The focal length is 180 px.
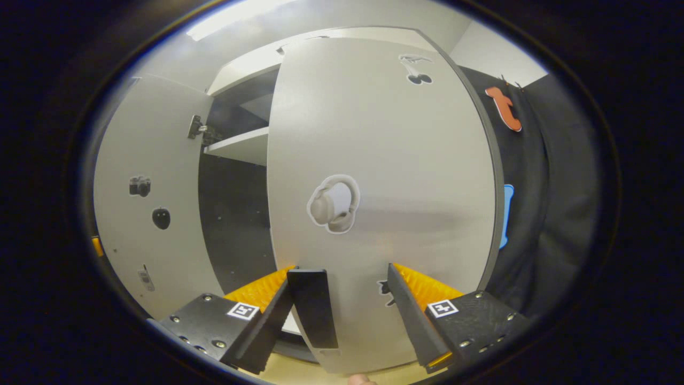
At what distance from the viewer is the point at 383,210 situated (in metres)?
0.141

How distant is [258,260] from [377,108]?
0.511 metres

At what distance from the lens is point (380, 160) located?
5.59 inches

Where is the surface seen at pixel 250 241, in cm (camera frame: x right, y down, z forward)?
(-25.5, 14.7, 40.8)

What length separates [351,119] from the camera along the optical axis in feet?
0.473

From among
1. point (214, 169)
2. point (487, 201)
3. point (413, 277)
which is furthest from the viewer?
point (214, 169)

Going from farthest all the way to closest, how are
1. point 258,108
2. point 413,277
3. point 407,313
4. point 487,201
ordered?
point 258,108 > point 487,201 > point 413,277 > point 407,313

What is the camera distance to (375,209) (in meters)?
0.142

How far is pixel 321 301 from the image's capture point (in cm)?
12.4

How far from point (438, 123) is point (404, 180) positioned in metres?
0.083

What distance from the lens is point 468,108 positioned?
0.451 feet

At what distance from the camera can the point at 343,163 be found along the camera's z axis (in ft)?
0.472

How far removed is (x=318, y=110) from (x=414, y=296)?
0.634 feet

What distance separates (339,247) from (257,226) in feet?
1.308

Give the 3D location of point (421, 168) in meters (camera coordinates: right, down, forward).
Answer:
(0.072, -0.028, 0.140)

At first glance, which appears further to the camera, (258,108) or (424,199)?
(258,108)

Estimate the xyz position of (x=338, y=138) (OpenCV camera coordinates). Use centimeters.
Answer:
(-0.3, -5.9, 14.5)

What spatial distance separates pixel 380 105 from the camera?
0.468ft

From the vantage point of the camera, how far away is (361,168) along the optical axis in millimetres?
143

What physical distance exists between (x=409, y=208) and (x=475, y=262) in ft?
0.384

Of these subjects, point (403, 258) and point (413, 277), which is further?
point (403, 258)

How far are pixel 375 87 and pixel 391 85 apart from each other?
0.020 m
